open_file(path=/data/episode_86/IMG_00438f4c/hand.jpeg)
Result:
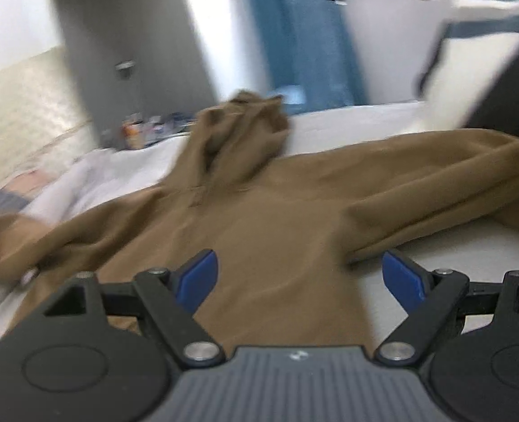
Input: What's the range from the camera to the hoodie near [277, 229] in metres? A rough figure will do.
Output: Roughly 0.42 meters.
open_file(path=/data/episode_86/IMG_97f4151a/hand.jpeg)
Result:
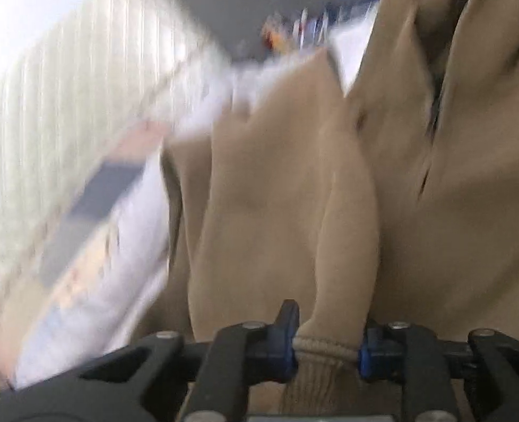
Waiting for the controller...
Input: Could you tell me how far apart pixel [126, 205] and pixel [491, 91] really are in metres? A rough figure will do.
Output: It's about 0.59 meters.
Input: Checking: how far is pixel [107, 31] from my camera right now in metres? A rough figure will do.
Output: About 1.01 meters from the camera.
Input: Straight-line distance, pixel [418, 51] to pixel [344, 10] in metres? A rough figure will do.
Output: Just about 1.07 meters.
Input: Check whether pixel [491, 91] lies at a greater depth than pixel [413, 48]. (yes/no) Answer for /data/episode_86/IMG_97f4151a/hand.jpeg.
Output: No.
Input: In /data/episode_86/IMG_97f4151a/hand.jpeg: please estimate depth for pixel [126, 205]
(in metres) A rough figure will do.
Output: Looks like 0.67 meters.
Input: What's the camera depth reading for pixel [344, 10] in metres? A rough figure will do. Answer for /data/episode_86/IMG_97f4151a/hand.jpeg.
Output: Its depth is about 1.29 meters.
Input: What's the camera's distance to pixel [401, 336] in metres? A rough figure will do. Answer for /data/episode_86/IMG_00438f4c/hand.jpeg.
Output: I'd say 0.06 meters.
